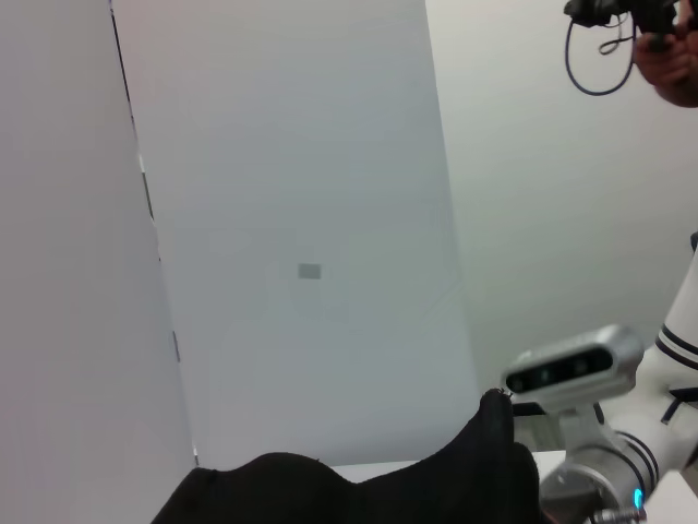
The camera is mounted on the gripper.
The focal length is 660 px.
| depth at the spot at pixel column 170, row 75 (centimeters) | 88 |
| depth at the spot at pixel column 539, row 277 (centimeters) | 212 |
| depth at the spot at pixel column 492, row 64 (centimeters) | 204 |
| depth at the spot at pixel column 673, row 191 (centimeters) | 205 |
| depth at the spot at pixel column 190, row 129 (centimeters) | 89 |
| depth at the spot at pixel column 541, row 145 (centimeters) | 206 |
